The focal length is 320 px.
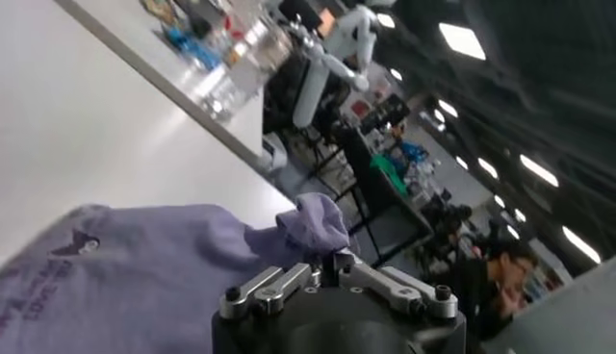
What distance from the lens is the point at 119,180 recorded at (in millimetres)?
328

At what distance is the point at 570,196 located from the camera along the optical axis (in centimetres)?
559.4

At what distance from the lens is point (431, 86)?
701.2 cm

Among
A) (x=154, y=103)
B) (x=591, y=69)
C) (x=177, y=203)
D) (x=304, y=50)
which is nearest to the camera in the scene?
(x=177, y=203)

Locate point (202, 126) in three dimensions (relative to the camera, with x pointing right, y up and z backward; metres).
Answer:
(-0.201, 0.106, -0.603)

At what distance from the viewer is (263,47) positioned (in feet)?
1.971

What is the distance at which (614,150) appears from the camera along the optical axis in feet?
14.868

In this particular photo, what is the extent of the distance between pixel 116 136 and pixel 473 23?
254.18 inches

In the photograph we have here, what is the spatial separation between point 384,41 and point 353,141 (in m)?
5.059

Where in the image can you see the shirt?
(145,269)

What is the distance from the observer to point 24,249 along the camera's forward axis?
221 mm

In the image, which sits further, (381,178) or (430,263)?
(430,263)

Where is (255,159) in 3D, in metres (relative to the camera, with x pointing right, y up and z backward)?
(-0.109, 0.047, -0.659)

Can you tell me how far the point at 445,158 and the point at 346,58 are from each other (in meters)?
5.585

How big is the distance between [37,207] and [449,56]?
25.899 feet

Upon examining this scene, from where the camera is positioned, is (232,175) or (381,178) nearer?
(232,175)

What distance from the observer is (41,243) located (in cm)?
23.0

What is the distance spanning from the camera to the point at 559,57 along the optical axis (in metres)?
4.317
